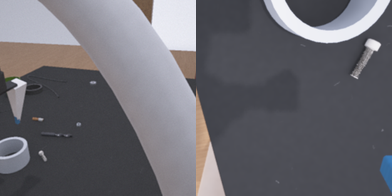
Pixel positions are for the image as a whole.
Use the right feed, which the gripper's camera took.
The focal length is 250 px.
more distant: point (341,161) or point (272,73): point (341,161)
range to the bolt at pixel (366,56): 0.24 m
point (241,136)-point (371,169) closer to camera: point (241,136)
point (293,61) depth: 0.23 m
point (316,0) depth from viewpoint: 0.22 m
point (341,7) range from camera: 0.23 m
